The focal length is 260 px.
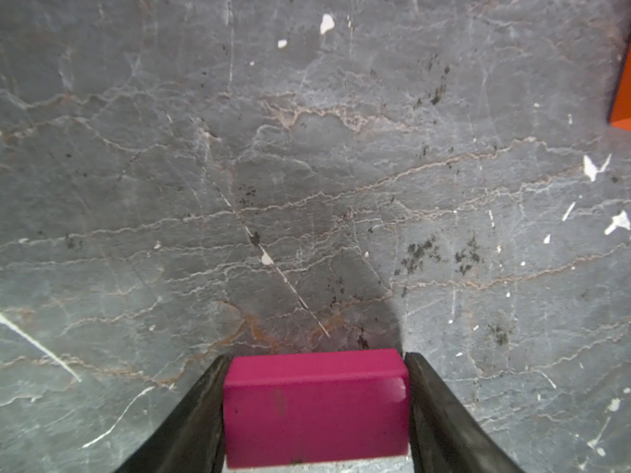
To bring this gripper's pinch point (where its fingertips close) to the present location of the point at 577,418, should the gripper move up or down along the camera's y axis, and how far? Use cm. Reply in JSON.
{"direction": "down", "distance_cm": 2.4}

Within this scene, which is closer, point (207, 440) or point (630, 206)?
point (207, 440)

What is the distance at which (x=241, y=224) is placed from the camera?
0.301 ft

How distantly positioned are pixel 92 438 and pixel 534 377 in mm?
169

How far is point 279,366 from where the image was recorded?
0.297 ft

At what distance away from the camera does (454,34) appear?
0.089m

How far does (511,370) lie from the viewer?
0.351ft

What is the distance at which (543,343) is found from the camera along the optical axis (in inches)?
4.19

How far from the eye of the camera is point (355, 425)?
8.7 cm

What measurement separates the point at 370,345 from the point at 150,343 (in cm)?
7.8

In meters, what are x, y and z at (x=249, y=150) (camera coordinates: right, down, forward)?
(-0.022, -0.027, 0.089)

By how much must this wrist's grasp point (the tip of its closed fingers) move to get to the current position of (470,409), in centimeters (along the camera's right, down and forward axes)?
(6.1, 1.8, 1.0)

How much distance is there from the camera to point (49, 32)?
3.16 inches

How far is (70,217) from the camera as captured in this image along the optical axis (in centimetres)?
8.8

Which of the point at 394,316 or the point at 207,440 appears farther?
the point at 394,316

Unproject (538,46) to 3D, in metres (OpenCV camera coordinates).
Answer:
(0.080, -0.064, 0.092)

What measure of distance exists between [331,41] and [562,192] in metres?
0.101

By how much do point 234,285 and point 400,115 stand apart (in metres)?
0.081

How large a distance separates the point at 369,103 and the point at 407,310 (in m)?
0.071

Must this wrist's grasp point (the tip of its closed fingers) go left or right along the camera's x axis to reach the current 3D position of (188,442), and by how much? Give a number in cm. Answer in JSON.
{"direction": "left", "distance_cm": 3.2}

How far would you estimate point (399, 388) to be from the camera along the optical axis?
87 millimetres

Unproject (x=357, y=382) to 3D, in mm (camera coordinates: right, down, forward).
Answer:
(14, 43, 86)

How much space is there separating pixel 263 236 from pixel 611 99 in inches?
5.45

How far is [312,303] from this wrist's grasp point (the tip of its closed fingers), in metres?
0.024
